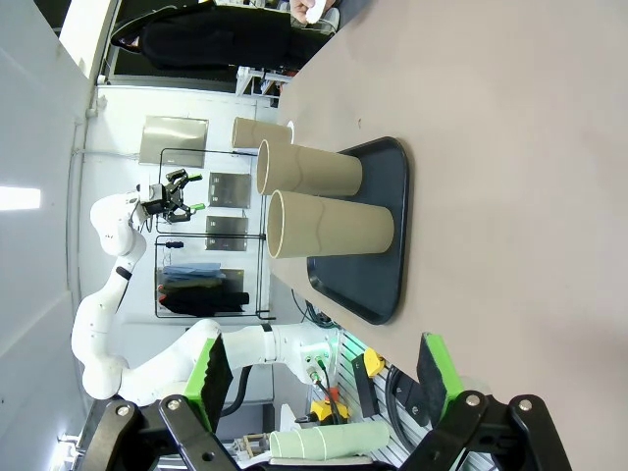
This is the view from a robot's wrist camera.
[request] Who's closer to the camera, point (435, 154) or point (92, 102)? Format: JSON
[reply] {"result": "point (435, 154)"}
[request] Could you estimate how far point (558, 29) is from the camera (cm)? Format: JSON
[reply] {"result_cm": 22.0}
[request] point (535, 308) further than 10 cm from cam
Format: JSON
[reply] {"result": true}
